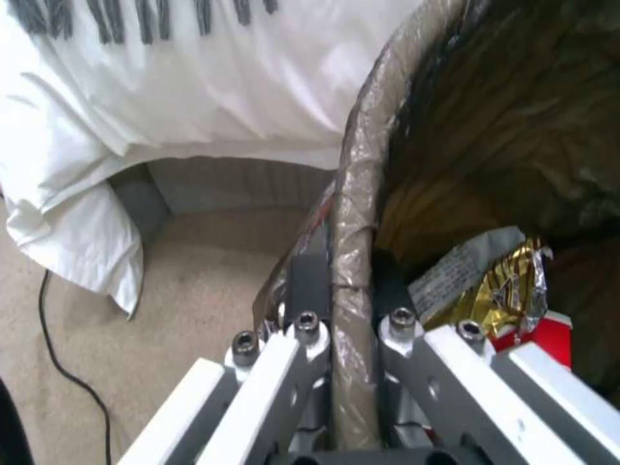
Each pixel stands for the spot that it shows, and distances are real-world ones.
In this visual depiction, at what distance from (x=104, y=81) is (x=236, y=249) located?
0.357 metres

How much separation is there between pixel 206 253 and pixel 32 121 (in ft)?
1.177

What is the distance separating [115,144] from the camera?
1.772 feet

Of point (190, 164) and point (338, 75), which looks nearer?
point (338, 75)

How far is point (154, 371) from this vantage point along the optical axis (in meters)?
0.596

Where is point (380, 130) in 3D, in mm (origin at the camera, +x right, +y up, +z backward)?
(28, 30, -123)

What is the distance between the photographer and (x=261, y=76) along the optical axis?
40.4 cm

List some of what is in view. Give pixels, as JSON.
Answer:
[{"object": "shiny snack wrapper", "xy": [497, 285]}]

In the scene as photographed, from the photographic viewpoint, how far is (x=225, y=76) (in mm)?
418

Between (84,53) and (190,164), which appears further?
(190,164)

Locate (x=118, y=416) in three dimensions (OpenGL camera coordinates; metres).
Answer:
(-0.338, -0.244, -0.559)

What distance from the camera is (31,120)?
477 mm

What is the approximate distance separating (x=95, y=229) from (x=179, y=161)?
0.199 m

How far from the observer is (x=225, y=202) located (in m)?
0.776

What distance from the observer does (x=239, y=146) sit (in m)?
0.504

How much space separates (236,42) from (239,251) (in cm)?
40.4

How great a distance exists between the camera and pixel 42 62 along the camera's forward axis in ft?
1.528
